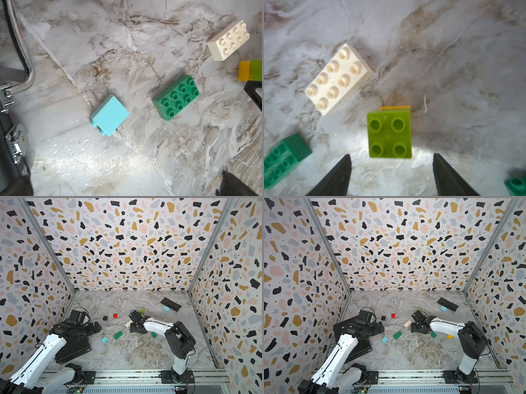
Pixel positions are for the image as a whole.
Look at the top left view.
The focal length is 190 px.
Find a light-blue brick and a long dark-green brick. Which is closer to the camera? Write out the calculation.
Light-blue brick: at (110, 116), depth: about 23.7 cm
Long dark-green brick: at (176, 97), depth: about 26.2 cm
Compare the depths: 23.7 < 26.2
Closer: light-blue brick
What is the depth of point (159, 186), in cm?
28.6
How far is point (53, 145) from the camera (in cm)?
23.0
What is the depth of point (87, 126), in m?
0.244
